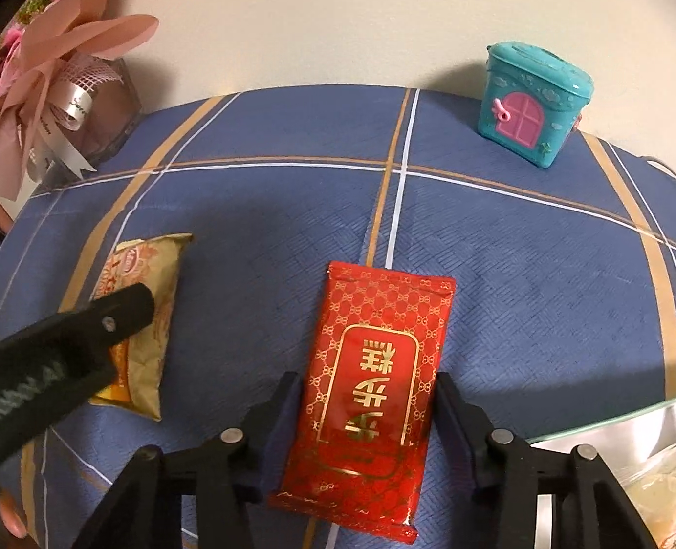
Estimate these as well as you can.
1. Who's closer to the camera, the yellow bag at pixel (158,268) or the spot at pixel (367,440)?
the spot at pixel (367,440)
2. what depth is the teal toy house at pixel (534,102) at
Measure in mm.
about 151mm
3. What's the distance from my viewpoint to the spot at pixel (225,110), in mm?
about 273mm
4. Depth check: is the spot at pixel (318,154) in front of the spot at pixel (261,60) from the camera's point of view?
yes
5. Estimate the camera's range to the spot at pixel (180,137). Measure in mm.
about 256mm
6. Is it the spot at pixel (243,181) or the spot at pixel (574,231) that's farther from the camera?
the spot at pixel (243,181)
7. Give an estimate of the distance between the teal toy house at pixel (534,102) and the yellow bag at pixel (158,268). Measure in mm.
about 253mm
